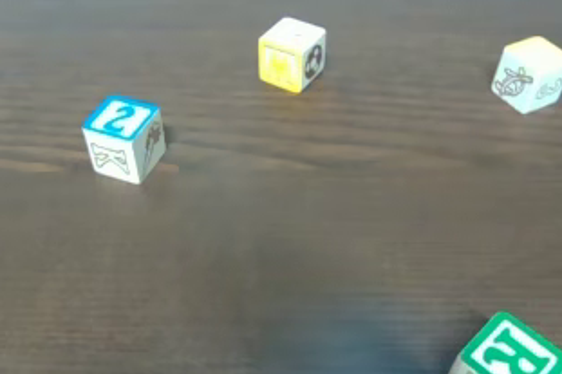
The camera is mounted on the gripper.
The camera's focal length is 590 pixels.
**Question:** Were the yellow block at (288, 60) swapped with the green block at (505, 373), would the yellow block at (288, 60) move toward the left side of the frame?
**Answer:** no

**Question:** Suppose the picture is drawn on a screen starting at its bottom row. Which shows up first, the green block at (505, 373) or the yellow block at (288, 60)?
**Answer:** the green block

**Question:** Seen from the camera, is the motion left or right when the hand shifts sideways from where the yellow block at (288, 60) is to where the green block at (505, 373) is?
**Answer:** right

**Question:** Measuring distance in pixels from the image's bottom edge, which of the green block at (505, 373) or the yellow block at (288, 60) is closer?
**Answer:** the green block

